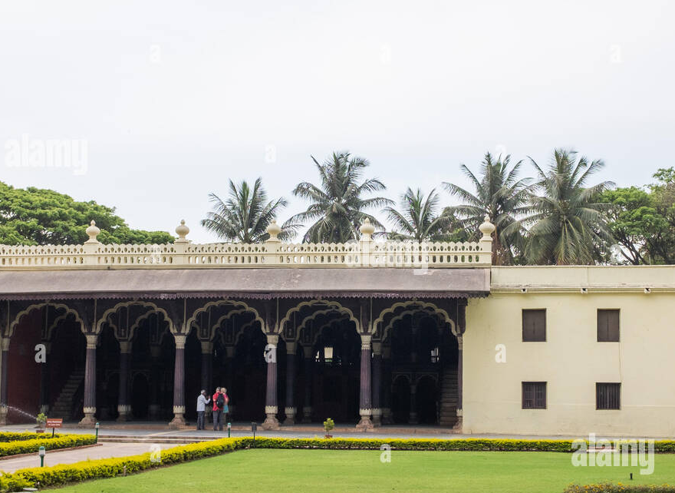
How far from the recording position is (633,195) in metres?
47.6

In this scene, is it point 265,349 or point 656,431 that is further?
point 265,349

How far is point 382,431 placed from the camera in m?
28.1

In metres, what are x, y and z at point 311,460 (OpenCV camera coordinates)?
(-0.56, 4.50, 20.45)

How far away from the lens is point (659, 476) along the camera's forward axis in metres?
16.4

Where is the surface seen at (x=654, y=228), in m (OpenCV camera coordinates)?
(15.44, -0.89, 46.90)

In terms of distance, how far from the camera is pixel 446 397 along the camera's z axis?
30.9 metres

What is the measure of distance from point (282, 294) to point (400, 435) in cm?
528

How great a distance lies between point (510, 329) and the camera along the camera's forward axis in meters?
28.6

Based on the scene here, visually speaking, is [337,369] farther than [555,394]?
Yes

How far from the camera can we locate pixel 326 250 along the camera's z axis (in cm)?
2998

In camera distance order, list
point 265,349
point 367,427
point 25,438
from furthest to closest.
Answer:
point 265,349 → point 367,427 → point 25,438

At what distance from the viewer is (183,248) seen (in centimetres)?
3081

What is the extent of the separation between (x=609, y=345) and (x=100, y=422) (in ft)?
53.7

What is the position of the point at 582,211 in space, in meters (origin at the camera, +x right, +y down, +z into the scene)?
(10.86, -1.55, 42.87)

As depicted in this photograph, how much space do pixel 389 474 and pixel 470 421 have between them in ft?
37.8

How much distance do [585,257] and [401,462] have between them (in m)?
23.9

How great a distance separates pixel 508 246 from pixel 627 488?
31020mm

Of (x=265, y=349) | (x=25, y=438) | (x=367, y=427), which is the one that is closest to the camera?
(x=25, y=438)

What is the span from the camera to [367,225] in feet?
98.5

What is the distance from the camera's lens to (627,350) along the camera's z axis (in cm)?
2790

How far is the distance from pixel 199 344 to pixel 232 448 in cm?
1158

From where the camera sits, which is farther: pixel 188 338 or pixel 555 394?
pixel 188 338
